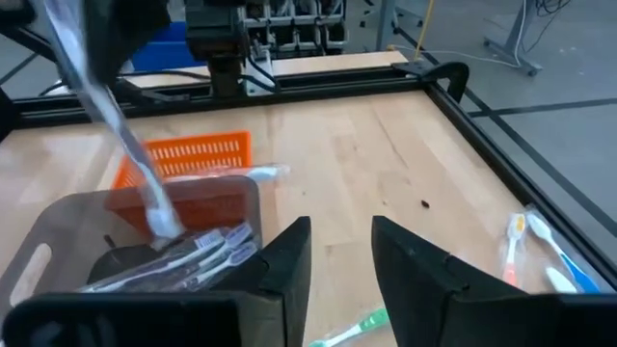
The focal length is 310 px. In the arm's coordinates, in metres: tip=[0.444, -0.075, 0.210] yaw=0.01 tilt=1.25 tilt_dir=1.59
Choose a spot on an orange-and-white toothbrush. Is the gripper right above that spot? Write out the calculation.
Orange-and-white toothbrush: at (517, 225)
Going straight down, the gripper lands: below the image
Error right in the image ≈ 0.219 m
Error up in the image ≈ 0.164 m
Image right, in the arm's axes = (cos(yaw), sin(yaw)) = (cos(0.01), sin(0.01)) = (1.000, 0.010)
Image up, in the arm's axes = (-sin(yaw), cos(yaw)) = (-0.010, 1.000)
Move = error right * image right + error up * image up = 0.219 * (1.000, 0.010) + 0.164 * (-0.010, 1.000) = (0.217, 0.166) m
Target = tip + move = (0.444, -0.075) + (0.217, 0.166) = (0.661, 0.091) m
Length of the move = sqrt(0.217^2 + 0.166^2) = 0.273 m
Lined up (within 0.02 m)? 0.273 >= 0.02, so no
